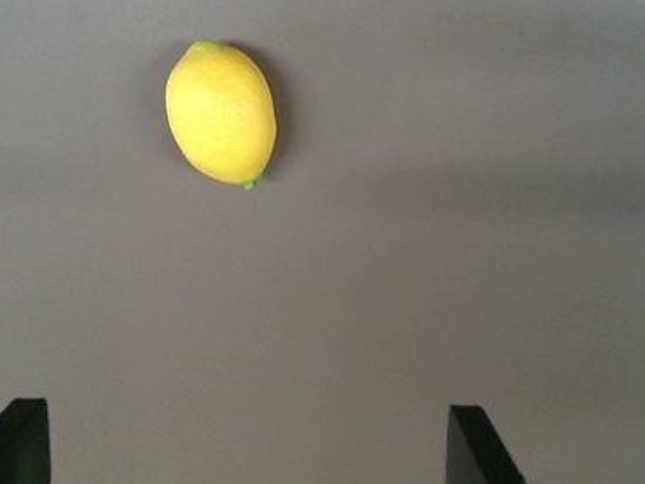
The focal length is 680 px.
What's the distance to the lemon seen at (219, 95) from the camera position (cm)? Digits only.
38.8
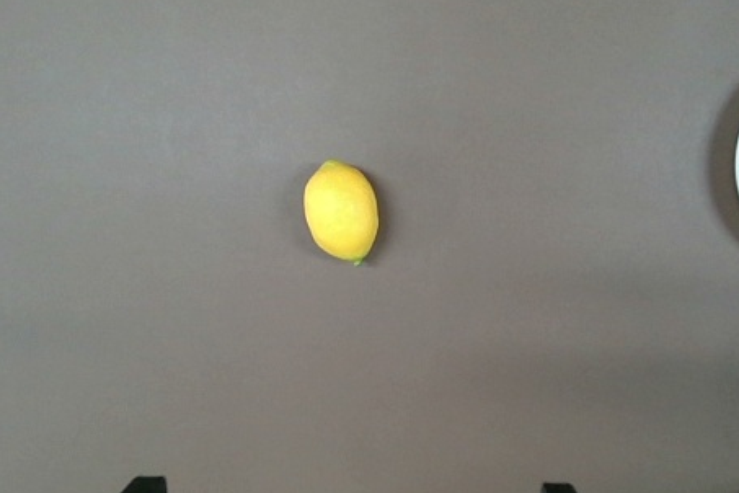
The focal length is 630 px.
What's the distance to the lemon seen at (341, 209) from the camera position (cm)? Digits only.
53.6
